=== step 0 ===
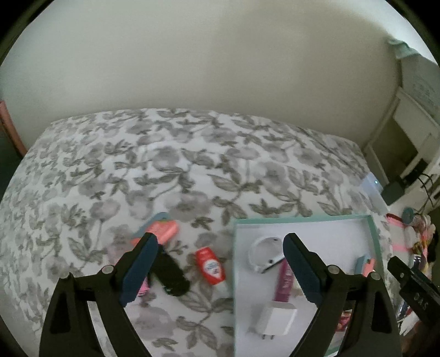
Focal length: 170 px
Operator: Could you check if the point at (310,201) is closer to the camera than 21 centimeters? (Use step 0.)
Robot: no
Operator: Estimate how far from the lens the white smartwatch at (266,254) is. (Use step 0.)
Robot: Roughly 23 centimeters from the viewpoint.
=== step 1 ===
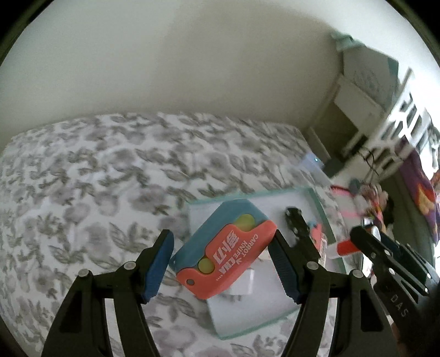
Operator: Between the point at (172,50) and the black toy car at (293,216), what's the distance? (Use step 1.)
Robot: ~50 centimeters
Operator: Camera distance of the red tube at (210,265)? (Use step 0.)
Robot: Looks like 20 centimeters.
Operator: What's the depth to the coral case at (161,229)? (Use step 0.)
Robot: Its depth is about 22 centimeters.
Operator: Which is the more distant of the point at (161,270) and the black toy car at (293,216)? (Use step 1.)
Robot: Probably the black toy car at (293,216).
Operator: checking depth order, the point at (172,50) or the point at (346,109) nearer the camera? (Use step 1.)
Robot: The point at (172,50) is closer to the camera.
